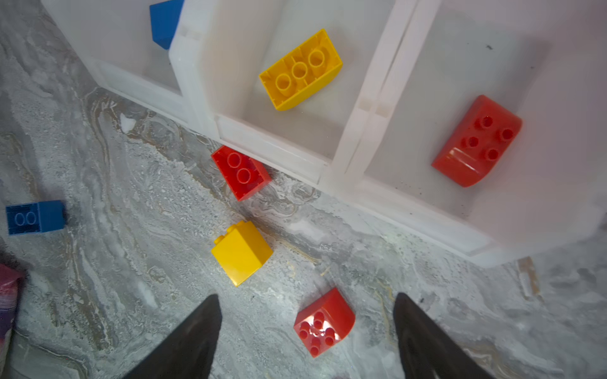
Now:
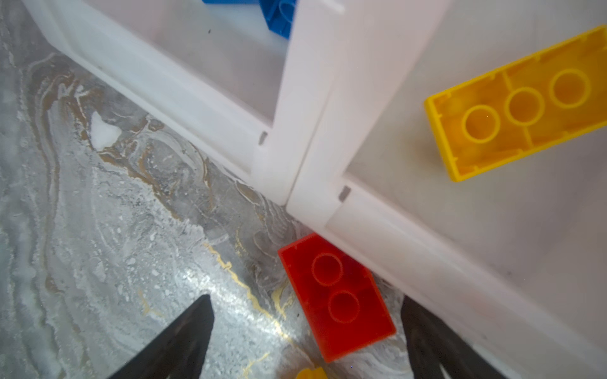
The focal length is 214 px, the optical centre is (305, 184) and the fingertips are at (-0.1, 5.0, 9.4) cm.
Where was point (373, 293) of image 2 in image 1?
[254, 167]
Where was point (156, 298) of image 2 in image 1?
[165, 204]
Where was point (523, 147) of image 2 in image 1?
[300, 87]
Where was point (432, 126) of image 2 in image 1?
[263, 87]
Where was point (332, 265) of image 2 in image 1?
[236, 158]
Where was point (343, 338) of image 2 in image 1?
[245, 190]
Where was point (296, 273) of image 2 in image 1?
[221, 164]
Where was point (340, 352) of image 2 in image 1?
[244, 195]
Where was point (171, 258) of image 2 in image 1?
[170, 181]
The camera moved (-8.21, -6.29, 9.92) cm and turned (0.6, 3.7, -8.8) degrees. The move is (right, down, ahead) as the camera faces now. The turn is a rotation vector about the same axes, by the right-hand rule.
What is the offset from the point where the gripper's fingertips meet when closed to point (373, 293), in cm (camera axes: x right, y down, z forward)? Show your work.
In image 1: (254, 167)
Lens distortion: small
Without the rotation = (254, 167) rotated by (-0.6, -3.7, 8.8) degrees = (242, 160)
Parallax in y = 160 - 293 = -133 px
Pixels from centre = 160 - 184 = -24 px
Depth = (focal length · move down - pixels from centre · move ahead) / parallax = (214 · (-6.29) - (-24) · 9.92) / (-133) = (-1346.06 - (-238.08)) / (-133) = -1107.98 / (-133) = 8.3 cm
Right of the camera ≈ 2.7 cm
Down from the camera ≈ 4.0 cm
Offset = (right, down, depth) - fingertips = (2.7, 4.0, 8.3) - (-0.1, 5.0, 9.4) = (2.8, -1.0, -1.1) cm
If I closed now, would that point be between the fingertips? maybe
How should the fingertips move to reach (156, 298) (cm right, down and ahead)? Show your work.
In image 1: (165, 204)
Lens distortion: small
Without the rotation = (165, 204) rotated by (-0.6, -3.7, 8.8) degrees = (143, 183)
Parallax in y = 183 - 298 = -115 px
Pixels from centre = 183 - 184 = -1 px
Depth = (focal length · move down - pixels from centre · move ahead) / parallax = (214 · (-6.29) - (-1) · 9.92) / (-115) = (-1346.06 - (-9.92)) / (-115) = -1336.14 / (-115) = 11.6 cm
Right of the camera ≈ -8.1 cm
Down from the camera ≈ 5.8 cm
Offset = (right, down, depth) - fingertips = (-8.1, 5.8, 11.6) - (-0.1, 5.0, 9.4) = (-8.0, 0.8, 2.2) cm
If I closed now, would that point be between the fingertips? no
